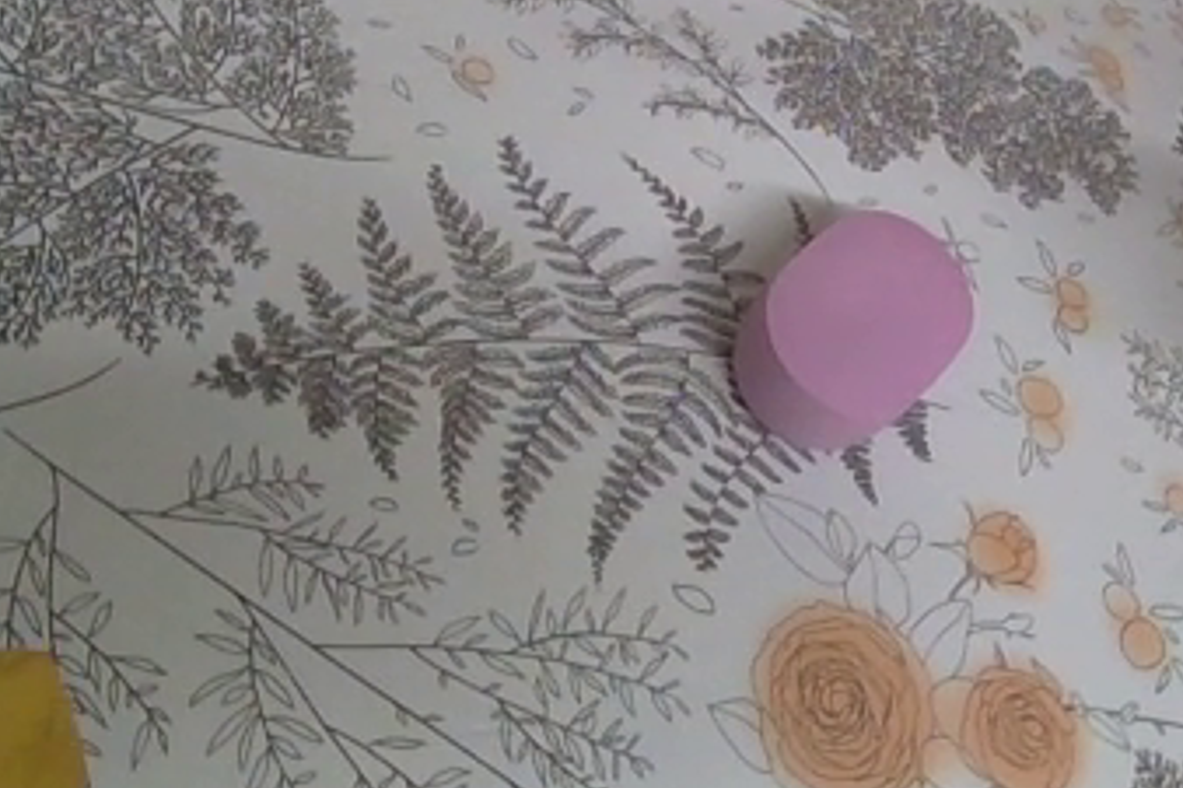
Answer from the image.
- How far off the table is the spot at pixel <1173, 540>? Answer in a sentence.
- Its height is 0.000m.
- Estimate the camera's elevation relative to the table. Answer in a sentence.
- It's 0.243m up.
